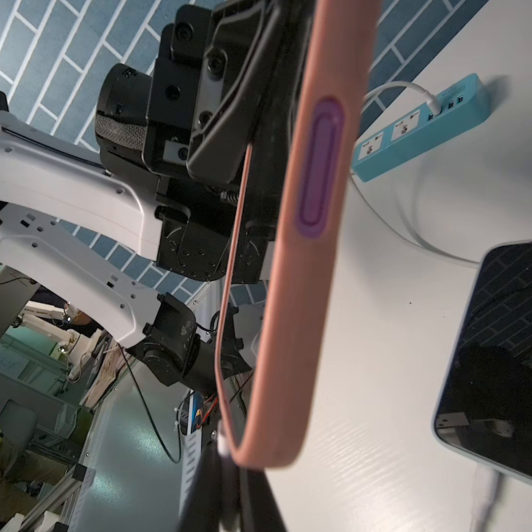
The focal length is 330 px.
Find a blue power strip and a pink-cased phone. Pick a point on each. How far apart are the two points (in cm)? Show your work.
Blue power strip: pixel (421, 129), depth ≈ 38.4 cm
Pink-cased phone: pixel (273, 427), depth ≈ 6.0 cm
Offset across the image ≈ 28.4 cm
Depth offset = 38.4 - 6.0 = 32.4 cm
Total distance = √(offset across the image² + depth offset²) = √(28.4² + 32.4²) = 43.1 cm
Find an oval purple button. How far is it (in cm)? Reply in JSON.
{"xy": [313, 213], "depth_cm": 5.6}
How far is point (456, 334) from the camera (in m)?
0.26
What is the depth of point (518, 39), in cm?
38.5
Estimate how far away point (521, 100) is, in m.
0.34
